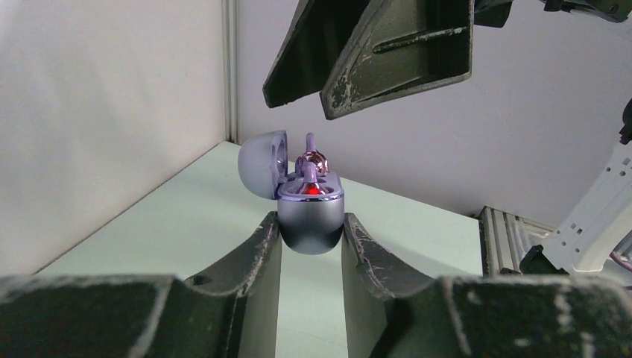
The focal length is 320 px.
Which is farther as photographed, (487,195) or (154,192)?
(487,195)

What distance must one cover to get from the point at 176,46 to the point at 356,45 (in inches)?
25.41

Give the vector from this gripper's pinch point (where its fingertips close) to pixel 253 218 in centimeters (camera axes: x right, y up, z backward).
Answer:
(-13.5, -6.4, -52.3)

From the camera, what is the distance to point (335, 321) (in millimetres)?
506

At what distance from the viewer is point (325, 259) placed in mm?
609

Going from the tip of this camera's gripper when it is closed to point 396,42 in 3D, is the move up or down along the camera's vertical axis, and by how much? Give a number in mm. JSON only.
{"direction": "up", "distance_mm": 82}

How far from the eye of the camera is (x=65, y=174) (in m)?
0.51

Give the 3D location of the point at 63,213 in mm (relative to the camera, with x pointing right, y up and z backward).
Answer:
(-423, -57, -528)

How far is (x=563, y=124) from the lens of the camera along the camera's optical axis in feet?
2.18

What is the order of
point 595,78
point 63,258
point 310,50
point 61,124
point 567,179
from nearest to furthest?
point 310,50 → point 61,124 → point 63,258 → point 595,78 → point 567,179

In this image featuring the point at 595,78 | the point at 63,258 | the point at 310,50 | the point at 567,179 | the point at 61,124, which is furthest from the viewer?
the point at 567,179

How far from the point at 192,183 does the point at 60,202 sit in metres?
0.26

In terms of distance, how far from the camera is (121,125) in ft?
1.93

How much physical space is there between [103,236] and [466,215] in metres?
0.83

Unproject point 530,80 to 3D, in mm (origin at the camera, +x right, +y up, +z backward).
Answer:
(431, 202, -646)

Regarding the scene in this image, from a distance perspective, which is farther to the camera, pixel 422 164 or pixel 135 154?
pixel 422 164

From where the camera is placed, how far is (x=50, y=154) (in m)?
0.48

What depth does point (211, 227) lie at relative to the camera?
0.64 metres

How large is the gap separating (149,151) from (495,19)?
65.2 centimetres

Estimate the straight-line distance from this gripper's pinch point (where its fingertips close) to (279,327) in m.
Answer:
0.40

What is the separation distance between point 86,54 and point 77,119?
0.10 m

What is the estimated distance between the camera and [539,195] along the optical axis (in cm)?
75.6

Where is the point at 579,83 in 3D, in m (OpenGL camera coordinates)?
(0.512, 0.187, -0.622)

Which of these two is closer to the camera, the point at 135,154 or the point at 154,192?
the point at 135,154

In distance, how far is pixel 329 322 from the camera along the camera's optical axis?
1.651ft

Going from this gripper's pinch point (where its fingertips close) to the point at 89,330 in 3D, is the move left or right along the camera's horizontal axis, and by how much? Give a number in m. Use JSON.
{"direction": "left", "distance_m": 0.020}

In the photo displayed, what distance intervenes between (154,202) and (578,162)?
0.92m
